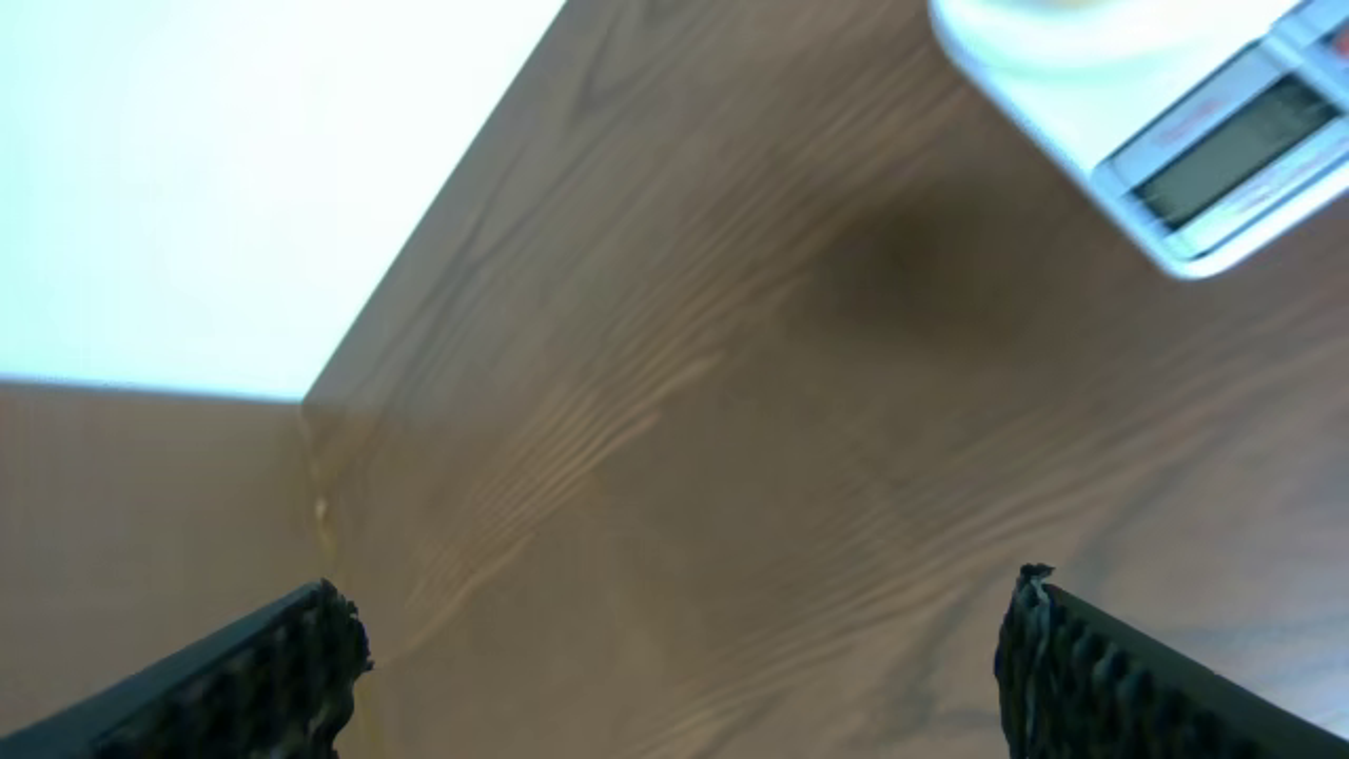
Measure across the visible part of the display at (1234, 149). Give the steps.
Physical span ≈ 2.2 cm
Edges: (1219, 127), (1252, 174)
Span in pixels = √((1252 - 1219)² + (174 - 127)²) = 57 px
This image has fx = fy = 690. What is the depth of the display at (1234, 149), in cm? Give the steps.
Depth = focal length × physical span / span in pixels = 690 × 2.2 / 57 = 26.6 cm
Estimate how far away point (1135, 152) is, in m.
0.277
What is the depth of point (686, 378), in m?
0.439
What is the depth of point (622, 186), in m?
0.495
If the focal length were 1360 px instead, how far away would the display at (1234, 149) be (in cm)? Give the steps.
Depth = focal length × physical span / span in pixels = 1360 × 2.2 / 57 = 52.5 cm
